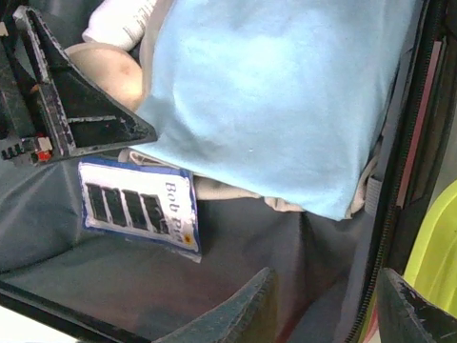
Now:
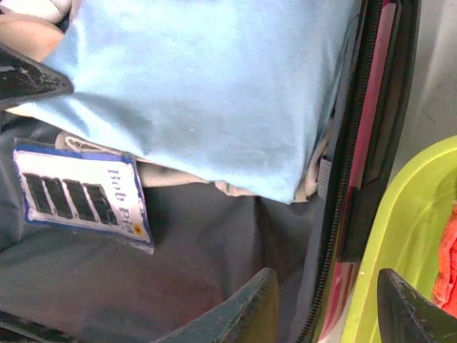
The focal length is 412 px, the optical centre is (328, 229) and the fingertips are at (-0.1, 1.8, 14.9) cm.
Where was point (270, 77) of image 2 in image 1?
[325, 105]
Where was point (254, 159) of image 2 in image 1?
[309, 180]
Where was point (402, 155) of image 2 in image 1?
[442, 180]
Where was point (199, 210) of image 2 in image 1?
[247, 223]
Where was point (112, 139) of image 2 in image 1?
[176, 157]
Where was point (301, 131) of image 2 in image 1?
[354, 155]
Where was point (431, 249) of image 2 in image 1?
out of view
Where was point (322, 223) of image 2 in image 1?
[371, 236]
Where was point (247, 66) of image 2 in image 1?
[303, 95]
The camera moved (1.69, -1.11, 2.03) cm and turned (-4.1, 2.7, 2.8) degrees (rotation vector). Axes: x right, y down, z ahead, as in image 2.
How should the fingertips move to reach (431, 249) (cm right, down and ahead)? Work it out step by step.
In image 1: out of view, so can't triangulate
Depth ~ 31.3 cm
Right of the camera = (x - centre x) * depth / focal length = (431 - 328) * 31.3 / 412 = 7.8 cm
Down from the camera = (y - centre y) * depth / focal length = (249 - 229) * 31.3 / 412 = 1.5 cm
Offset = (right, down, depth) - fingertips = (7.8, 1.5, 31.3) - (-0.1, 1.8, 14.9) = (7.9, -0.3, 16.4) cm
Between the fingers? no
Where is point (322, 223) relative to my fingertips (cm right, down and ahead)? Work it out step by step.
In image 1: (371, 236)
Lens distortion: small
Without the rotation = (371, 236) rotated by (4.1, -2.7, -2.8) degrees = (351, 205)
Disparity in x = 351 - 322 = 29 px
Pixels from centre = 351 - 328 = 23 px
Depth = (focal length * move right - pixels from centre * move ahead) / disparity = (412 * 1.69 - 23 * 2.03) / 29 = (696.28 - 46.69) / 29 = 649.59 / 29 = 22.4 cm
Right of the camera = (x - centre x) * depth / focal length = (322 - 328) * 22.4 / 412 = -0.3 cm
Down from the camera = (y - centre y) * depth / focal length = (223 - 229) * 22.4 / 412 = -0.3 cm
Offset = (right, down, depth) - fingertips = (-0.3, -0.3, 22.4) - (-0.1, 1.8, 14.9) = (-0.2, -2.1, 7.5) cm
Between the fingers? no
